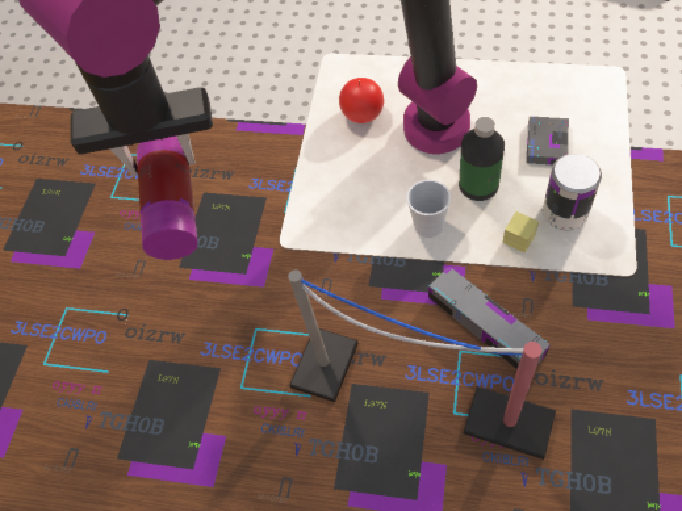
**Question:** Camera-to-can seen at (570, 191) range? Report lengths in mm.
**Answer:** 1032 mm

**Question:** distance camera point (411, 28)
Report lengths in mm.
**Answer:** 1009 mm

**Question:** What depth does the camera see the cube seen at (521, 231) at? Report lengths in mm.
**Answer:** 1083 mm

